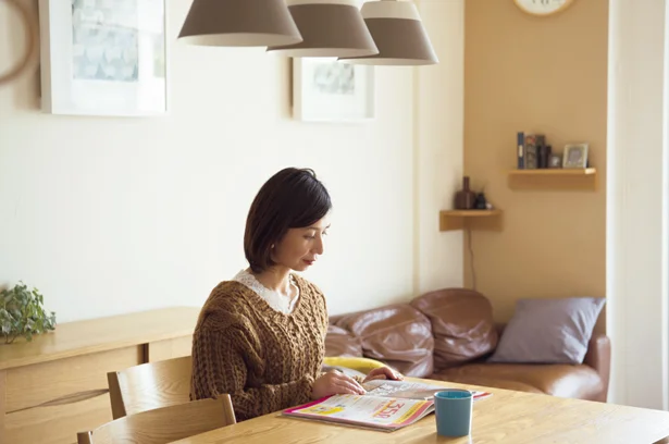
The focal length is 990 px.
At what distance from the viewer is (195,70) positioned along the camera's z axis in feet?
13.2

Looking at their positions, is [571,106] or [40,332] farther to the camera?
[571,106]

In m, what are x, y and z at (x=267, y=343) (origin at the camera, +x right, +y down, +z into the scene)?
(-0.18, 0.32, 2.65)

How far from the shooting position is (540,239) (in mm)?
5387

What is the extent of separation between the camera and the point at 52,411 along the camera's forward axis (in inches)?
122

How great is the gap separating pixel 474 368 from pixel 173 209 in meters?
1.82

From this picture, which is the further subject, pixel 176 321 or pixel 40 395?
pixel 176 321

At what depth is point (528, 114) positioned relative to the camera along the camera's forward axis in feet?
17.7

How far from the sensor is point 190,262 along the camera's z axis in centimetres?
406

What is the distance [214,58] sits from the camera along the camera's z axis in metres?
4.11

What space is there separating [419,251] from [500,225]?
549 millimetres

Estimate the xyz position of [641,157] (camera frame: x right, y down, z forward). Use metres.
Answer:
(1.59, -0.34, 5.14)

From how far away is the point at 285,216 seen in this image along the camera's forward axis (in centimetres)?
268

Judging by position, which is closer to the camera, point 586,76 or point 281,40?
point 281,40

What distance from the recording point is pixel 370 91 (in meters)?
4.87

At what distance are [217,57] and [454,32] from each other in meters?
1.83

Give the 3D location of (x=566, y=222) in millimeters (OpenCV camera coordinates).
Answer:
(1237, 3, 5281)

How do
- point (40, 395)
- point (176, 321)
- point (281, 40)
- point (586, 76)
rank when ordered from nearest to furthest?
point (281, 40)
point (40, 395)
point (176, 321)
point (586, 76)

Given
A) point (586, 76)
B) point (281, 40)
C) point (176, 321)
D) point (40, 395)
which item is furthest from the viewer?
point (586, 76)

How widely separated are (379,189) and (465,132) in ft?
2.84

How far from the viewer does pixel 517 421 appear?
2404 millimetres

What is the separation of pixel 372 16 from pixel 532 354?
2.77 metres

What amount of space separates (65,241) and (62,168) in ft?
0.87
